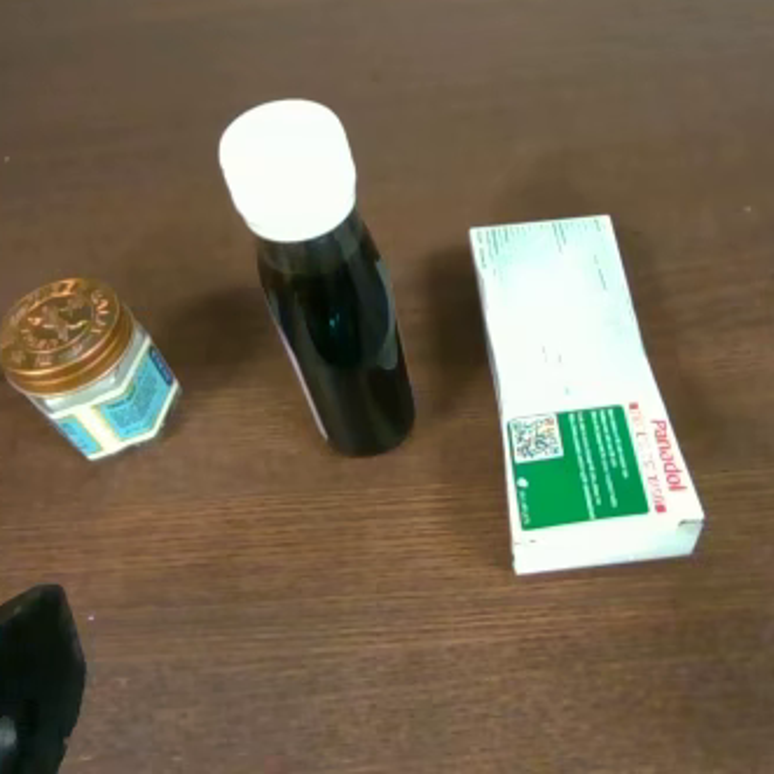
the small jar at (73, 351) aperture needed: 3.7 cm.
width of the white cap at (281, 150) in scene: 2.8 cm.
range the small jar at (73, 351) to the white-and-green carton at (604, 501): 15.9 cm.
